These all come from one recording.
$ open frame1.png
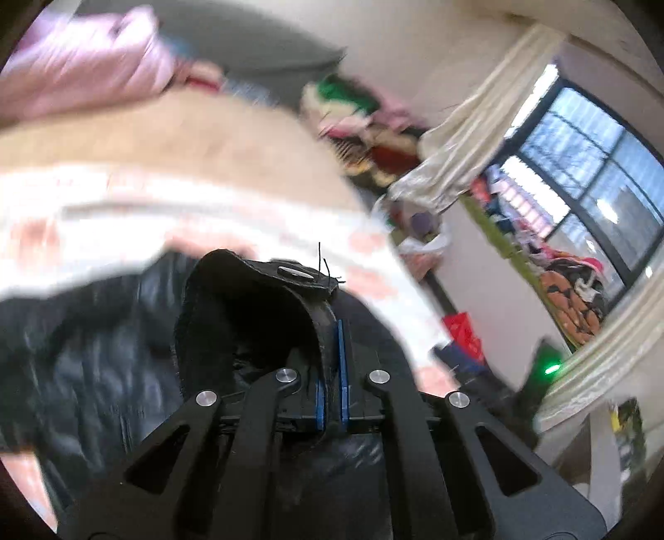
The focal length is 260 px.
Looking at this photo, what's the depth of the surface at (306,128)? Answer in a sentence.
I'd say 1.38 m.
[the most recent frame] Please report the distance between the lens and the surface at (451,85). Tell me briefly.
Looks like 1.73 m.
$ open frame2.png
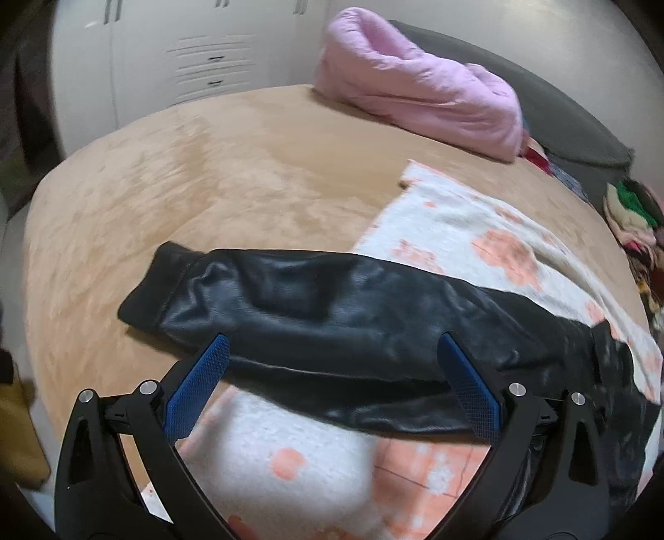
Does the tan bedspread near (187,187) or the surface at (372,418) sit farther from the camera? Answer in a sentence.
The farther one is the tan bedspread near (187,187).
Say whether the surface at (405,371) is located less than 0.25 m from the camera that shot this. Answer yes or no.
Yes
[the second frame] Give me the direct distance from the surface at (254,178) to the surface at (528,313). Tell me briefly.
Around 0.41 m, point to point.
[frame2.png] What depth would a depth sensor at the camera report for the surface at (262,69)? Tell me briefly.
Roughly 1.62 m.
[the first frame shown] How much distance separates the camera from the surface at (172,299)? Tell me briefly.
Approximately 0.26 m.
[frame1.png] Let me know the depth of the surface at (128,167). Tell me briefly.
Approximately 0.37 m.
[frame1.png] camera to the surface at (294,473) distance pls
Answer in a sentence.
It's roughly 0.20 m from the lens.
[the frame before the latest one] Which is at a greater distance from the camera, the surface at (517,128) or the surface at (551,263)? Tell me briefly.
Farther: the surface at (517,128)
